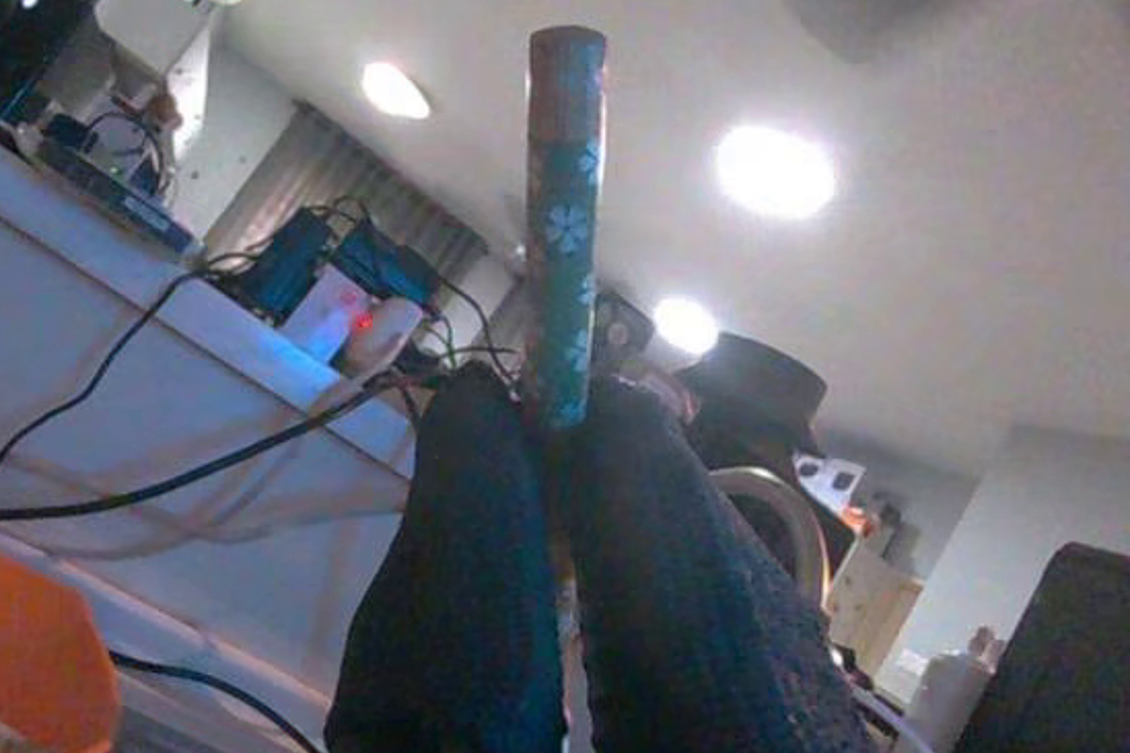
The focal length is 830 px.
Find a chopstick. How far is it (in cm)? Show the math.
Pixel: (562, 217)
Edge pixels: (559, 431), (567, 27)
Size in pixels = sqrt((567 - 559)**2 + (431 - 27)**2) = 404 px
Actual size ~ 4.1 cm
Distance from the camera = focal length * actual size / size in pixels = 830 * 4.1 / 404 = 8.4 cm
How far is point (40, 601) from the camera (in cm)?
40.2
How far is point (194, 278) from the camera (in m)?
0.50
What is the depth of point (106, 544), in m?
0.52
